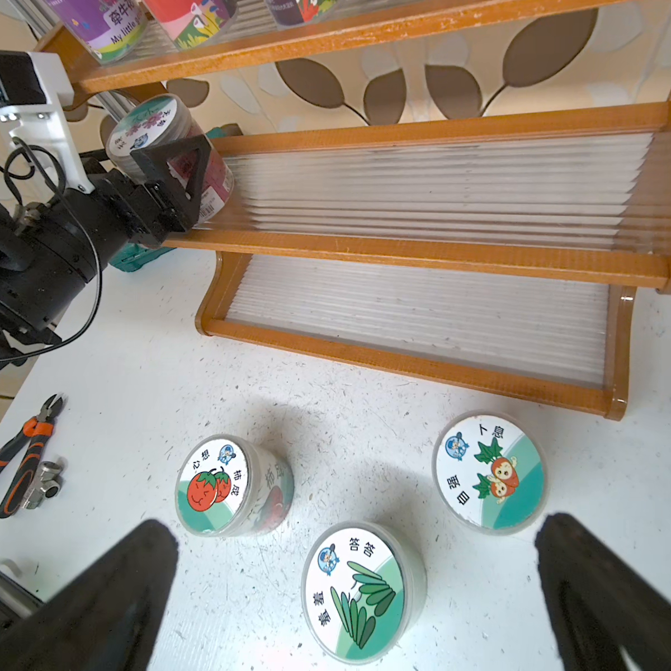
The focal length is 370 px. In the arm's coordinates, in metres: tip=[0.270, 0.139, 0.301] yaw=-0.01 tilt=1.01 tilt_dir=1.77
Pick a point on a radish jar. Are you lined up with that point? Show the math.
Radish jar: pixel (488, 471)
Spot straight below the gripper: (452, 552)
Offset right in the image ≈ 0.040 m
Offset up in the image ≈ 0.048 m
Image right, in the arm's axes = (cos(yaw), sin(yaw)) = (cos(-0.01), sin(-0.01)) = (1.000, -0.010)
Image up, in the arm's axes = (-sin(yaw), cos(yaw)) = (0.010, 1.000)
Move = offset right * image right + offset up * image up = 0.040 * (1.000, -0.010) + 0.048 * (0.010, 1.000) = (0.040, 0.048) m
Target = tip + move = (0.270, 0.139) + (0.040, 0.048) = (0.310, 0.187) m
Distance to move = sqrt(0.040^2 + 0.048^2) = 0.062 m
Lined up (within 0.02 m)? 0.062 >= 0.02, so no
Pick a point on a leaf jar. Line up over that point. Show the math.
Leaf jar: pixel (354, 592)
Spot straight below the gripper: (452, 552)
Offset right in the image ≈ -0.066 m
Offset up in the image ≈ -0.026 m
Image right, in the arm's axes = (cos(yaw), sin(yaw)) = (cos(-0.01), sin(-0.01)) = (1.000, -0.010)
Image up, in the arm's axes = (-sin(yaw), cos(yaw)) = (0.010, 1.000)
Move = offset right * image right + offset up * image up = -0.066 * (1.000, -0.010) + (-0.026) * (0.010, 1.000) = (-0.066, -0.025) m
Target = tip + move = (0.270, 0.139) + (-0.066, -0.025) = (0.204, 0.114) m
Distance to move = sqrt((-0.066)^2 + (-0.025)^2) = 0.071 m
Lined up before moving (within 0.02 m)? 0.071 >= 0.02, so no
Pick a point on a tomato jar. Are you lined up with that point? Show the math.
Tomato jar: pixel (212, 488)
Spot straight below the gripper: (452, 552)
Offset right in the image ≈ -0.201 m
Offset up in the image ≈ 0.045 m
Image right, in the arm's axes = (cos(yaw), sin(yaw)) = (cos(-0.01), sin(-0.01)) = (1.000, -0.010)
Image up, in the arm's axes = (-sin(yaw), cos(yaw)) = (0.010, 1.000)
Move = offset right * image right + offset up * image up = -0.201 * (1.000, -0.010) + 0.045 * (0.010, 1.000) = (-0.201, 0.047) m
Target = tip + move = (0.270, 0.139) + (-0.201, 0.047) = (0.069, 0.186) m
Distance to move = sqrt((-0.201)^2 + 0.047^2) = 0.206 m
Lined up (within 0.02 m)? 0.206 >= 0.02, so no
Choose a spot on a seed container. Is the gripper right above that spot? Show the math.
Seed container: pixel (146, 130)
Spot straight below the gripper: (452, 552)
Offset right in the image ≈ -0.215 m
Offset up in the image ≈ 0.313 m
Image right, in the arm's axes = (cos(yaw), sin(yaw)) = (cos(-0.01), sin(-0.01)) = (1.000, -0.010)
Image up, in the arm's axes = (-sin(yaw), cos(yaw)) = (0.010, 1.000)
Move = offset right * image right + offset up * image up = -0.215 * (1.000, -0.010) + 0.313 * (0.010, 1.000) = (-0.212, 0.315) m
Target = tip + move = (0.270, 0.139) + (-0.212, 0.315) = (0.058, 0.454) m
Distance to move = sqrt((-0.212)^2 + 0.315^2) = 0.380 m
Lined up (within 0.02 m)? 0.380 >= 0.02, so no
